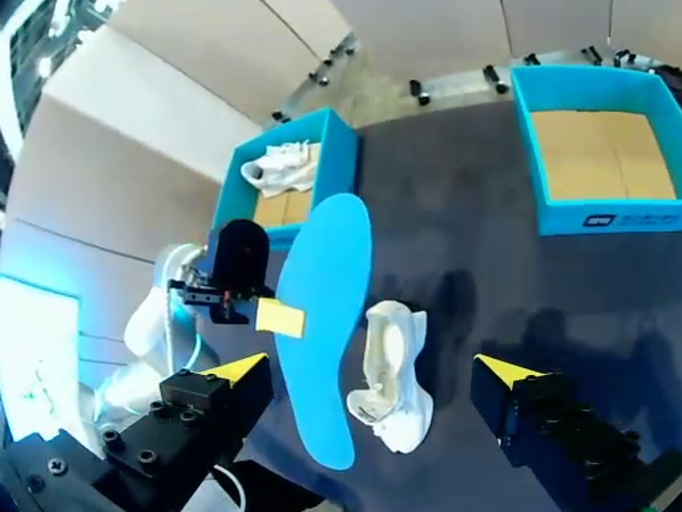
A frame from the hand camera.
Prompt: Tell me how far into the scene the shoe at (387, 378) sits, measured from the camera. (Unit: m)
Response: 0.442

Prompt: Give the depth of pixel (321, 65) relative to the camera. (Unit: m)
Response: 2.154

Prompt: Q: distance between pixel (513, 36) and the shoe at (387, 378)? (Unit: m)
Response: 1.743

